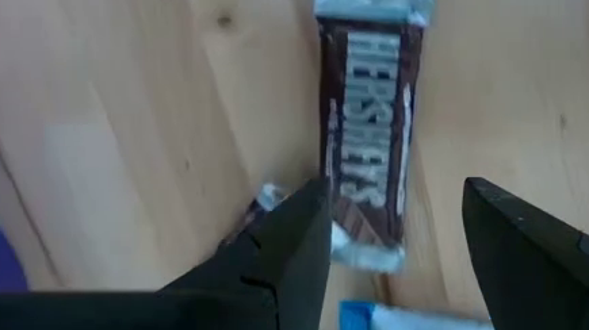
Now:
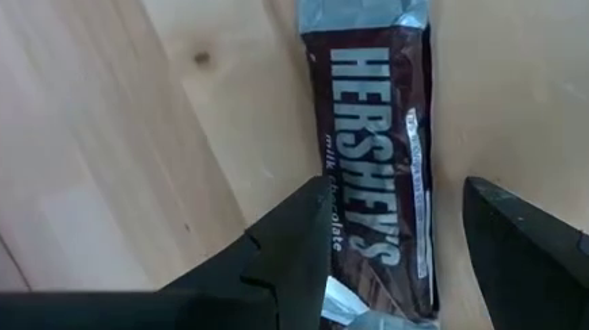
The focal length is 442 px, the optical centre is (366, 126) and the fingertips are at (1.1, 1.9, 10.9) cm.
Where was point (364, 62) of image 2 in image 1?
[377, 47]
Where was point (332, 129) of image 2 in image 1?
[341, 96]
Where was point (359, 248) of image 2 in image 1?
[350, 193]
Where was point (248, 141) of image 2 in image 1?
[256, 95]
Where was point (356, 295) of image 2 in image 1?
[342, 229]
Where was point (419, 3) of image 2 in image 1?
[426, 5]
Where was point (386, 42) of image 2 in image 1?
[397, 33]
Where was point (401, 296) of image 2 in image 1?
[381, 229]
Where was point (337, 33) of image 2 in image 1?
[355, 22]
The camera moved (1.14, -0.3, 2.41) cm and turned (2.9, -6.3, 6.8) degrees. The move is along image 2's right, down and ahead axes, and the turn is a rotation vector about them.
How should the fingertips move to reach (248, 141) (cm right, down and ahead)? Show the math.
In image 1: (256, 95)
Lens distortion: small
Without the rotation = (256, 95) rotated by (-2.9, 6.3, -6.8) degrees = (305, 128)
Shift in x = 305 - 248 = 57 px
Pixels from centre = 305 - 366 = -61 px
Depth = (focal length * move right - pixels from centre * move ahead) / shift = (442 * 1.14 - (-61) * 2.41) / 57 = (503.88 - (-147.01)) / 57 = 650.89 / 57 = 11.4 cm
Right of the camera = (x - centre x) * depth / focal length = (248 - 366) * 11.4 / 442 = -3.0 cm
Down from the camera = (y - centre y) * depth / focal length = (141 - 126) * 11.4 / 442 = 0.4 cm
From the fingertips = (right, down, depth) - fingertips = (-3.0, 0.4, 11.4) - (1.1, 1.9, 10.9) = (-4.1, -1.5, 0.5) cm
Would the fingertips close on that exact spot? maybe
